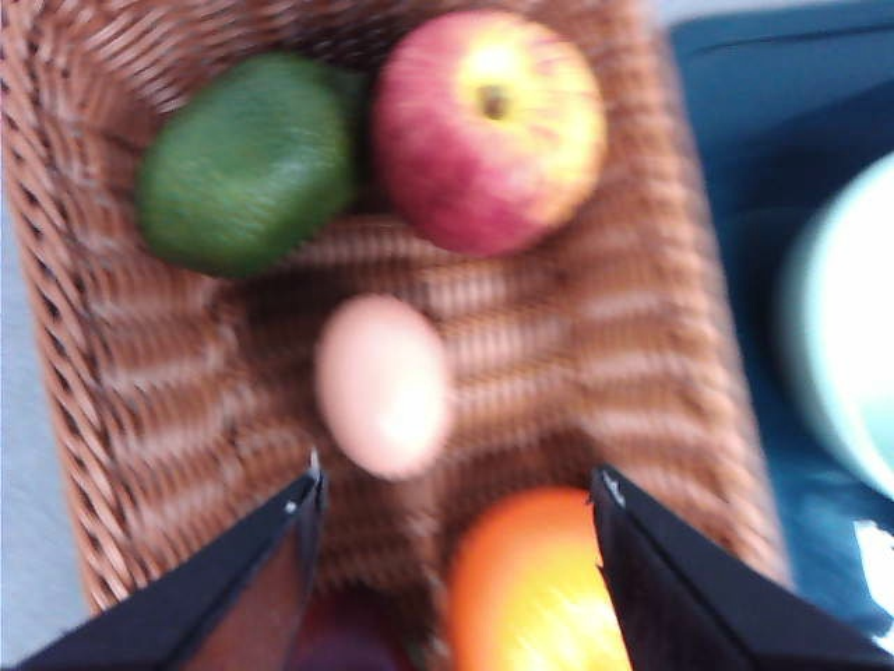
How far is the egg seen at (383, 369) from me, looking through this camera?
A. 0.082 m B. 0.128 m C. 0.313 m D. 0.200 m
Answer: D
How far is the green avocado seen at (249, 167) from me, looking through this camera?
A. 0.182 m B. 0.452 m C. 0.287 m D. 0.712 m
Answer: A
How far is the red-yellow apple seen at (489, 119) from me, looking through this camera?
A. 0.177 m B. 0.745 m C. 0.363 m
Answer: A
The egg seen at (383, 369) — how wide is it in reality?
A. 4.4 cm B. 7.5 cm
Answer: A
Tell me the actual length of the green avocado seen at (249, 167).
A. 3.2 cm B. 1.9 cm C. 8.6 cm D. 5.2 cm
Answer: C
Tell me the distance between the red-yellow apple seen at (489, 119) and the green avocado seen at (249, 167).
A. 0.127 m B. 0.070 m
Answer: B
